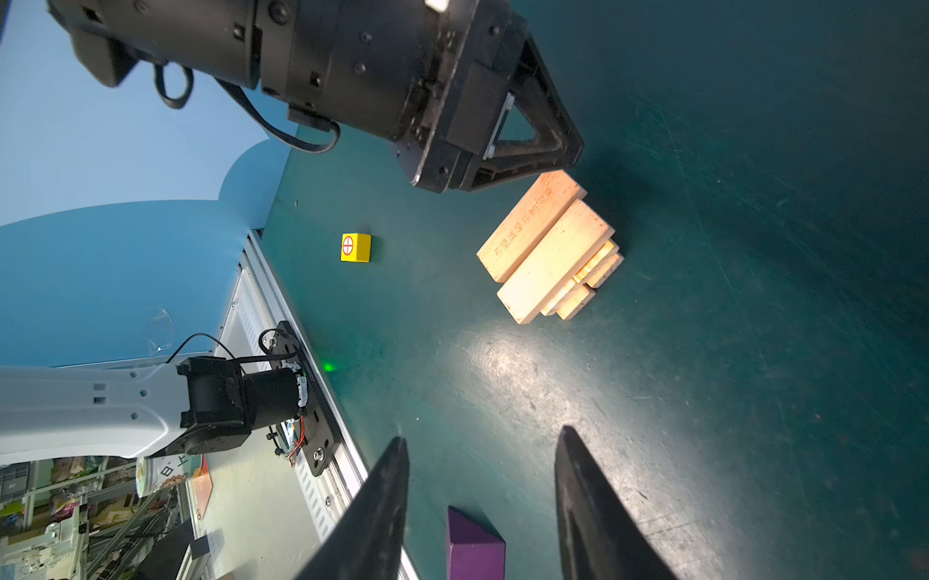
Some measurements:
Towing the purple block at (475, 550) and the yellow cube at (356, 242) away from the lens together, is the purple block at (475, 550) the trailing one?
Answer: yes
If the picture loses rows of pixels from its top, does the yellow cube at (356, 242) outlast the purple block at (475, 550)?
Answer: no
If the robot's leftward approach in the camera view was meant to end in line with the yellow cube at (356, 242), which error did it make, stopped short or overshot?
Answer: stopped short
Moving the yellow cube at (356, 242) and the purple block at (475, 550) only sideways so that one eclipses the other as seen from the camera, which does the eclipsing, the purple block at (475, 550) or the yellow cube at (356, 242)?
Answer: the purple block
